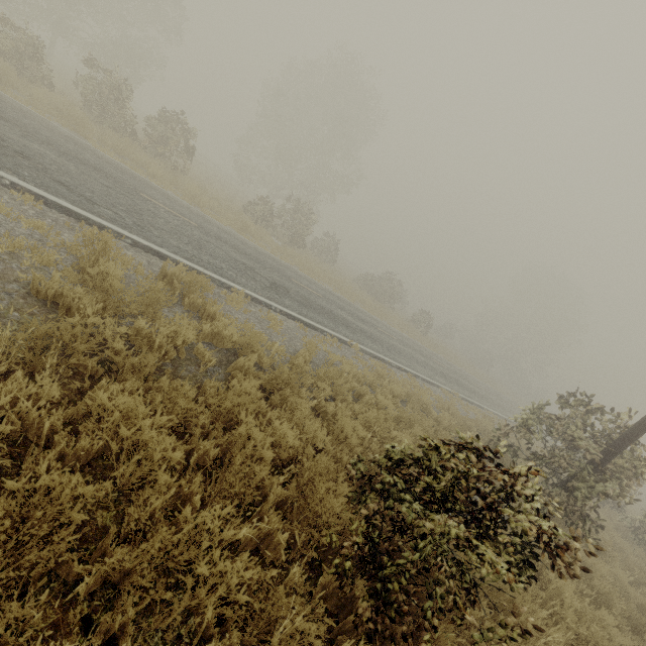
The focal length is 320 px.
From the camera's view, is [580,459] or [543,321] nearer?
[580,459]

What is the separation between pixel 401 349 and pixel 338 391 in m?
9.77

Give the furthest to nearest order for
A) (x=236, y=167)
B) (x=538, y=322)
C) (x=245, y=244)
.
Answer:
(x=538, y=322)
(x=236, y=167)
(x=245, y=244)

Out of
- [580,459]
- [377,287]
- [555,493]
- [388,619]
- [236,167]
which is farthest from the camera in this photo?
[236,167]

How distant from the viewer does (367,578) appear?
128 inches

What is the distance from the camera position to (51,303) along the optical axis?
393 centimetres

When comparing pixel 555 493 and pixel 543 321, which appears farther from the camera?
pixel 543 321

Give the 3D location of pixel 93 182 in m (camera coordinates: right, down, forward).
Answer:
(-5.50, -3.37, 7.74)

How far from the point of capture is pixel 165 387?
3.63 meters

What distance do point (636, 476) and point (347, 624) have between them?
32.2ft

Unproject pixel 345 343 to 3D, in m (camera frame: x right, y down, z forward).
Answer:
(0.76, 0.70, 10.85)

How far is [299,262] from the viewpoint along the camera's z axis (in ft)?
63.4

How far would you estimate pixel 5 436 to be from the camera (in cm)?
260

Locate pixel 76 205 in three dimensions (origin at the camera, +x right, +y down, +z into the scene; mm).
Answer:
(-4784, -2280, 6262)

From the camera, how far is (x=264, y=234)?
19938mm

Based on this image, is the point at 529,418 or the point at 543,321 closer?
the point at 529,418

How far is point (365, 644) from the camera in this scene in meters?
2.85

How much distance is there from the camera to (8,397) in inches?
99.0

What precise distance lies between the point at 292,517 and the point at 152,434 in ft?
5.77
